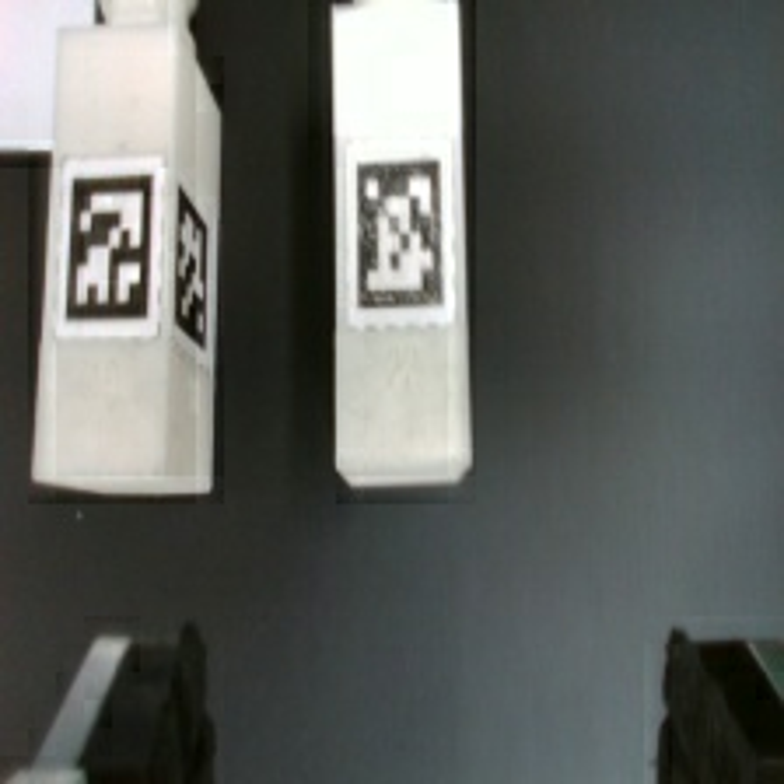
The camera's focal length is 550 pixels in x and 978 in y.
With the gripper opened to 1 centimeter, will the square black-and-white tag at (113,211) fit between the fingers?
No.

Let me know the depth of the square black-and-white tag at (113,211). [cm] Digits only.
13

